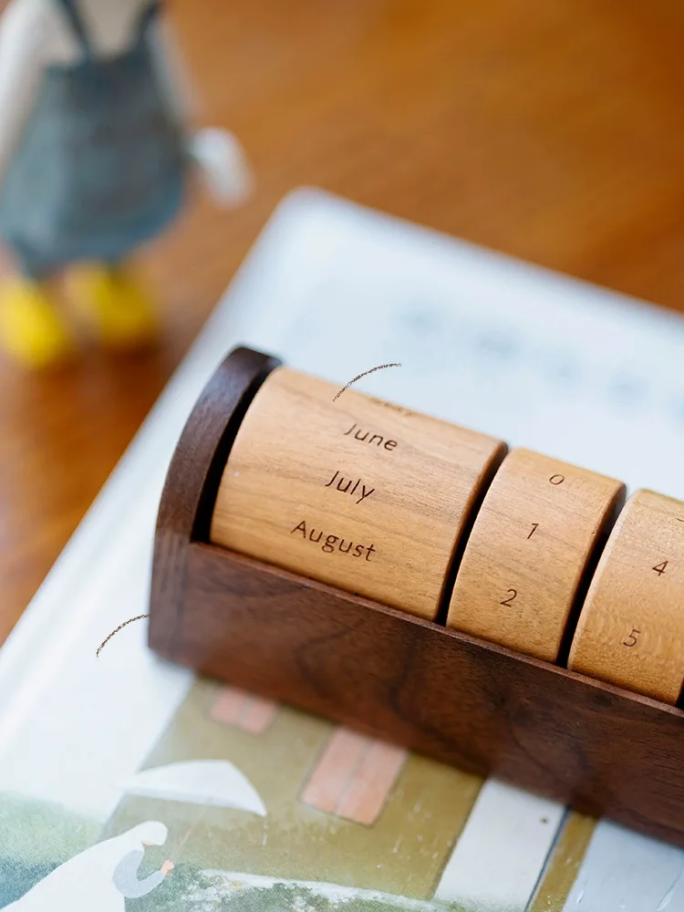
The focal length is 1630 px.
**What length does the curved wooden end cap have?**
approx. 0.049 m

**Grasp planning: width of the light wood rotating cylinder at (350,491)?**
approx. 0.038 m

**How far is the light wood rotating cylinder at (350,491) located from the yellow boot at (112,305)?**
approx. 0.105 m

